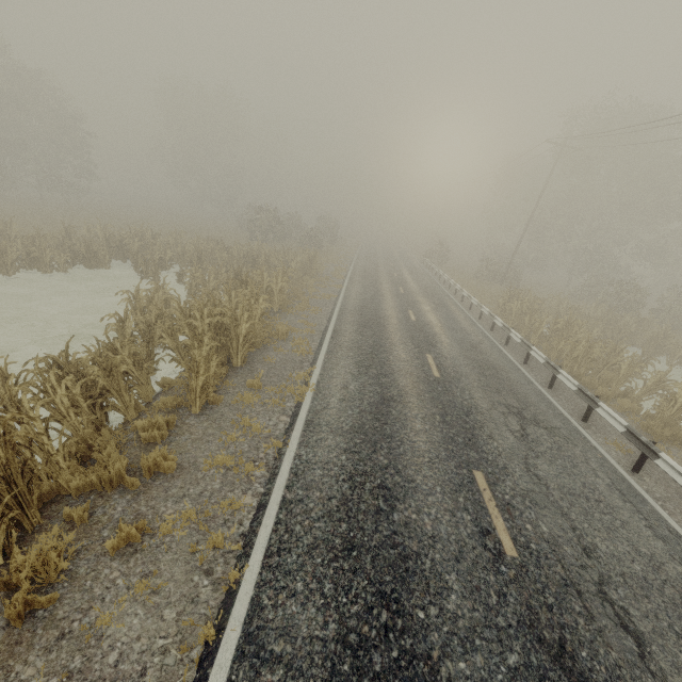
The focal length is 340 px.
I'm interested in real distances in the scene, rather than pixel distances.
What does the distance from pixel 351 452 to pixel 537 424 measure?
5.32 metres

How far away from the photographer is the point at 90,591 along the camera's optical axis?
401 centimetres

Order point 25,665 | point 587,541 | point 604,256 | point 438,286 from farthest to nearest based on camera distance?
point 604,256
point 438,286
point 587,541
point 25,665

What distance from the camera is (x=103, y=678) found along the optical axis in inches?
132

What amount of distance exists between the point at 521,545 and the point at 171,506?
5.40 meters

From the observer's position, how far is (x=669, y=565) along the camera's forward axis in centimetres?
539

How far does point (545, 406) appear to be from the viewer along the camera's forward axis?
9.95 meters

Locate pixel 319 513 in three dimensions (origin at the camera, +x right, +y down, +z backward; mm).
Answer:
(-338, 2665, -5281)

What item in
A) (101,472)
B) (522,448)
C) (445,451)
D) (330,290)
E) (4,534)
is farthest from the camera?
(330,290)

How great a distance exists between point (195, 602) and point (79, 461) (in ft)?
10.7

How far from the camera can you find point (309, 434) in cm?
709

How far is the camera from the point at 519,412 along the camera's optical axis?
9.23 metres

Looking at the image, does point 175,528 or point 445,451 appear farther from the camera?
point 445,451

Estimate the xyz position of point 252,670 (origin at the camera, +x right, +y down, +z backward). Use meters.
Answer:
(-0.90, 3.32, -3.44)

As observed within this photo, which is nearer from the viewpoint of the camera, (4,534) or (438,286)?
(4,534)

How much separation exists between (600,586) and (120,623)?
6.18 metres

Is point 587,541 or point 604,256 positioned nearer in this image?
point 587,541

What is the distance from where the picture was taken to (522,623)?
4152 millimetres

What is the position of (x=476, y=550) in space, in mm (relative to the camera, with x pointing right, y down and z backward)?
(1997, 3078, -5012)

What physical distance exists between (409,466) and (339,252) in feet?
108

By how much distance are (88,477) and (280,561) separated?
11.2ft

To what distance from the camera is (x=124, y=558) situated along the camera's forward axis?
441cm
